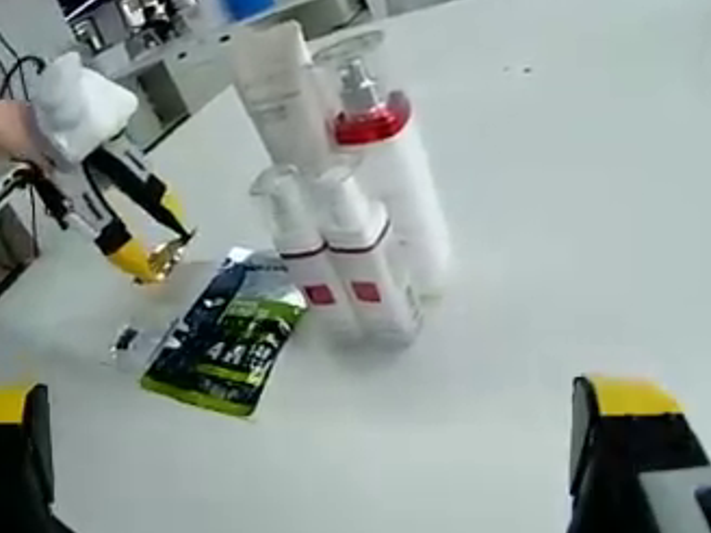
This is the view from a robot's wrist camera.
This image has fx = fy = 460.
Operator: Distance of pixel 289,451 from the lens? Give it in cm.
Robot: about 24.0 centimetres
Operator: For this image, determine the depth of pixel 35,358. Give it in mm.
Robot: about 389 millimetres
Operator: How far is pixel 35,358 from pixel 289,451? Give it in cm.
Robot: about 32.9 centimetres
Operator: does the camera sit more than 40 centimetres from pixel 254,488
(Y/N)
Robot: N
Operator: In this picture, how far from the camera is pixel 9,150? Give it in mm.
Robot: about 283 millimetres
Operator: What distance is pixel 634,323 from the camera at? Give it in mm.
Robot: about 217 millimetres
